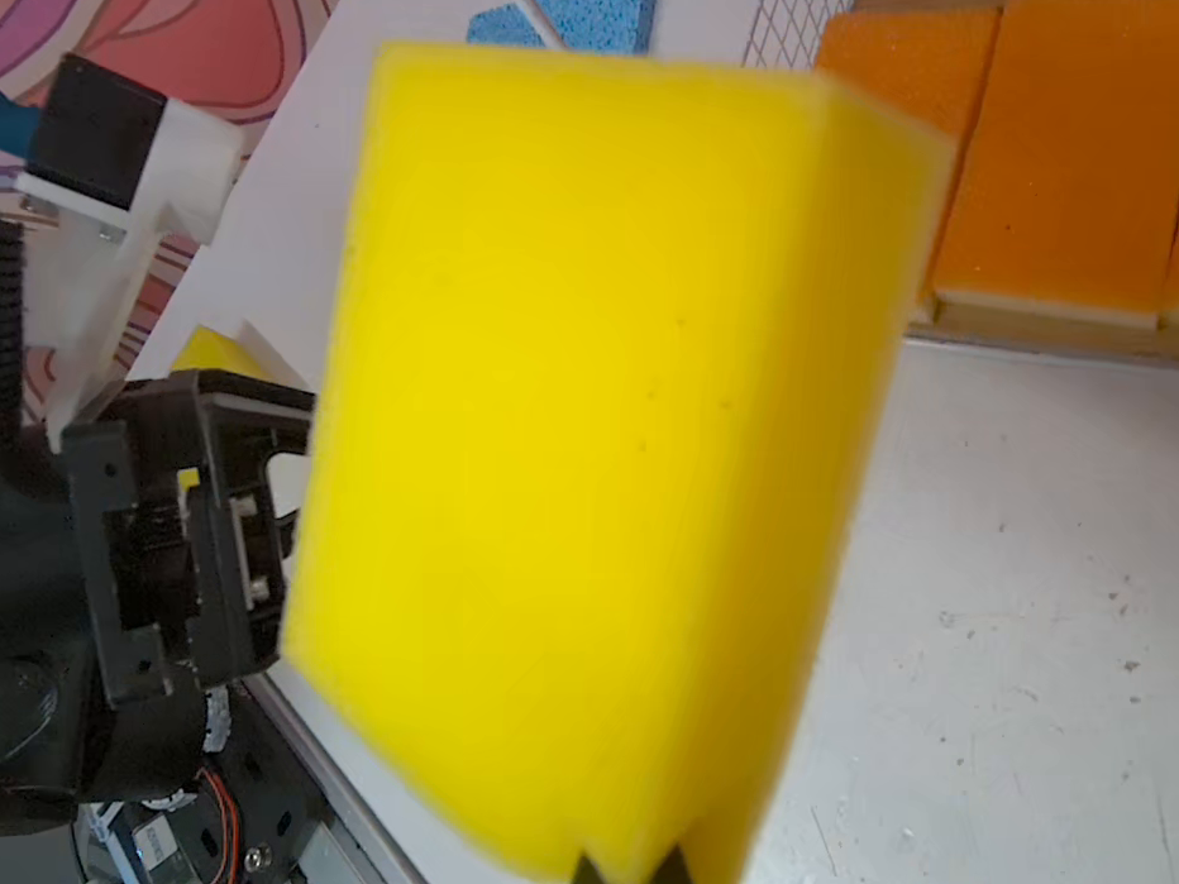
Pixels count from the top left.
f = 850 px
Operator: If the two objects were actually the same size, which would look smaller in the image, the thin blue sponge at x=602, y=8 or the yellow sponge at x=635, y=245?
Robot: The thin blue sponge.
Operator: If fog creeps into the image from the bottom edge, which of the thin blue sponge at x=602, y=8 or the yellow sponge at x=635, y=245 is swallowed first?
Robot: The yellow sponge.
